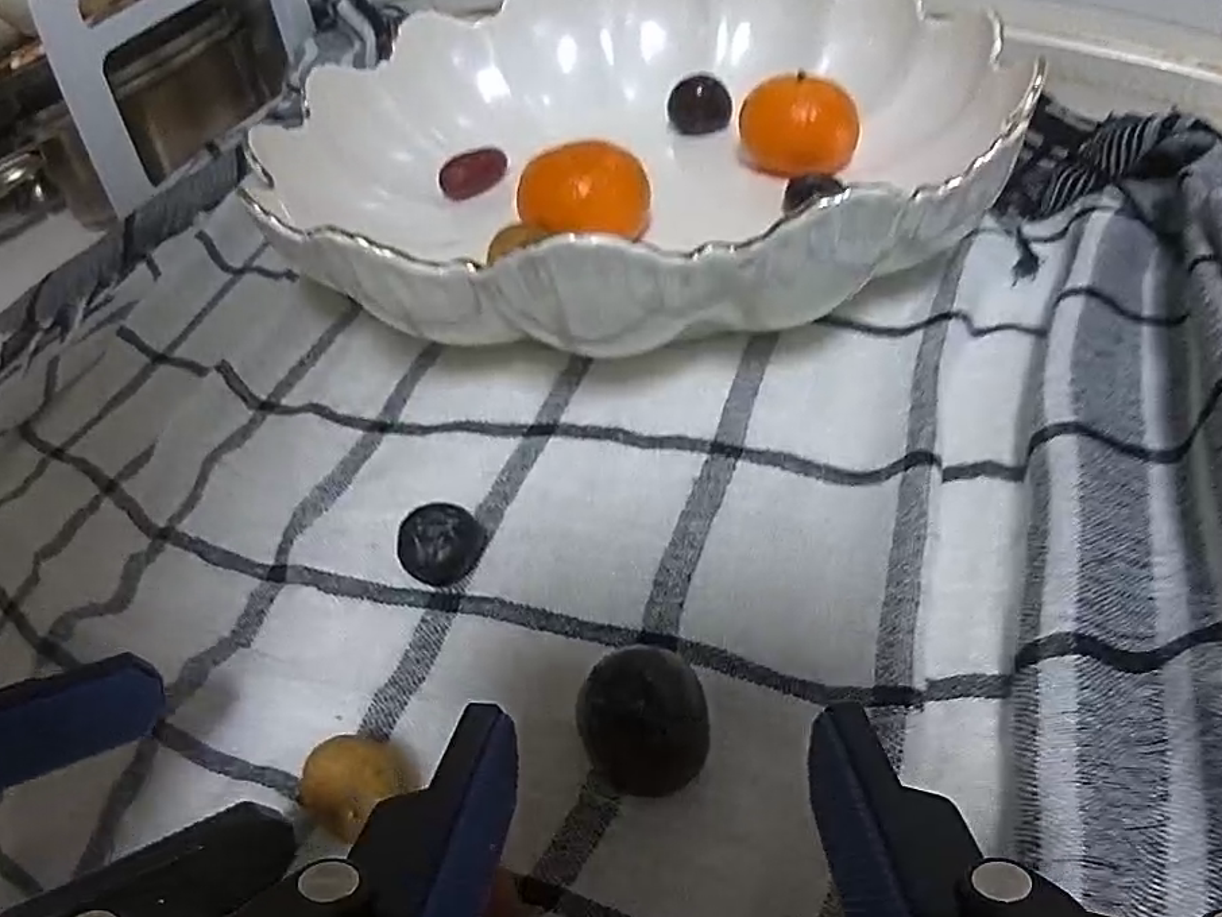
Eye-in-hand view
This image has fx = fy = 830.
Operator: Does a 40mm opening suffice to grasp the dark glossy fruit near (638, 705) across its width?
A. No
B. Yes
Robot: B. Yes
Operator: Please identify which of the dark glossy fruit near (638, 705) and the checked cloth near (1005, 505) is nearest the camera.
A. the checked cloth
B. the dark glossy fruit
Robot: B. the dark glossy fruit
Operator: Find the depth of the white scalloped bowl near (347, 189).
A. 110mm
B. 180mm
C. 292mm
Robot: C. 292mm
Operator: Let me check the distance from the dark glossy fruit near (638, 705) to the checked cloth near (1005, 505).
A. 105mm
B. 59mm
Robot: A. 105mm
